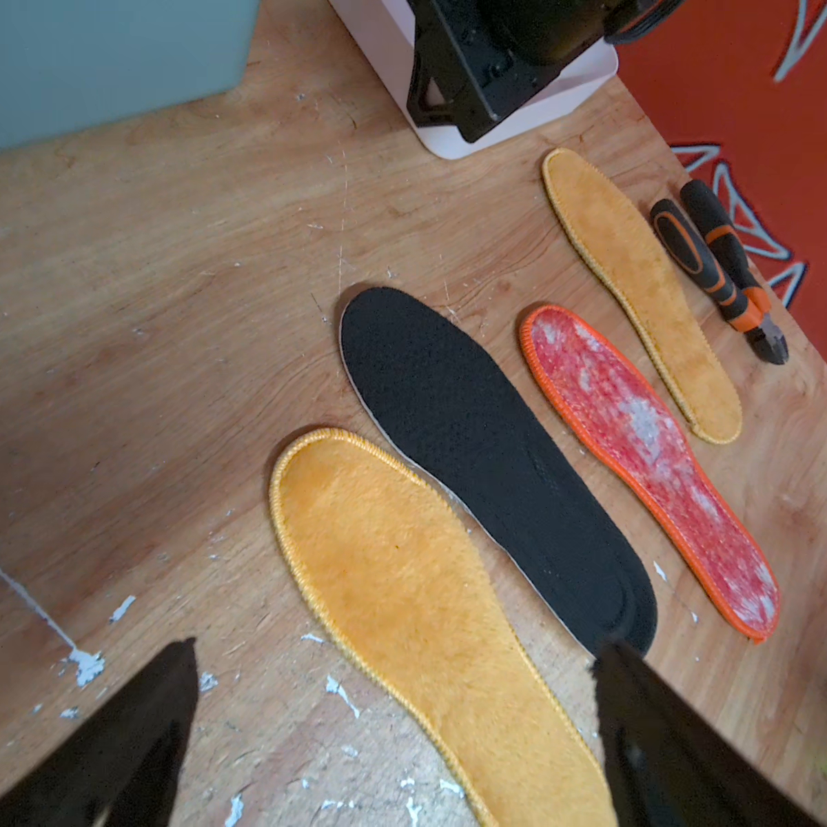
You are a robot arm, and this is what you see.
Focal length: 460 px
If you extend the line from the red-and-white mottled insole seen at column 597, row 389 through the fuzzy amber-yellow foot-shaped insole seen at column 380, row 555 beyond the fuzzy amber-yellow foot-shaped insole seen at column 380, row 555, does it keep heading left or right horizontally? left
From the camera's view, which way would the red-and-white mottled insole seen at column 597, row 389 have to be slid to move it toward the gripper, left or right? left
